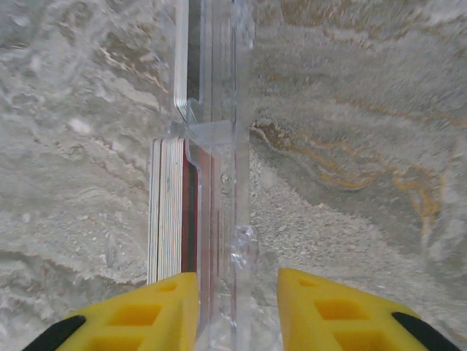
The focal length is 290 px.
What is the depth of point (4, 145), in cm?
32.3
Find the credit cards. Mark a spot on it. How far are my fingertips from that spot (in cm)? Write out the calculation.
Where the fingertips would meet: at (237, 284), depth ≈ 9.3 cm
Credit cards: at (169, 211), depth ≈ 11.4 cm
Ahead = object depth − fingertip depth = 11.4 − 9.3 = 2.1 cm
Right of the fingertips ≈ -2.7 cm
Down from the fingertips ≈ -2.1 cm
Total distance = √(ahead² + right² + down²) = √(2.1² + (-2.7)² + (-2.1)²) = 4.0 cm
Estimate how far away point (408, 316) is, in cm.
6.2
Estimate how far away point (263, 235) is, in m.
0.198
